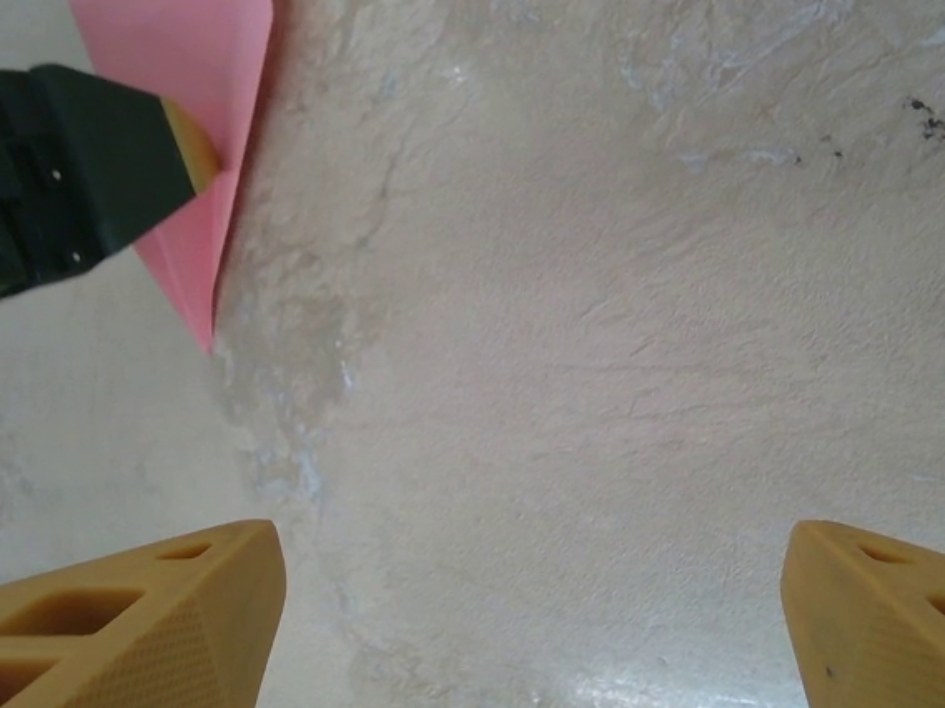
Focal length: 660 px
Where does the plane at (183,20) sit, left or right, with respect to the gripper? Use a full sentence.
To reach the plane at (183,20), the hand has to go left.
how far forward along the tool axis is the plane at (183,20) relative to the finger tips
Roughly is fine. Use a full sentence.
Measured along the approach axis, the fingertips are short of the plane at (183,20) by 0.24 meters.
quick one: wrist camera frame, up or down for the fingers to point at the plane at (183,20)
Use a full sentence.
In the gripper's camera frame, the direction toward the plane at (183,20) is up.
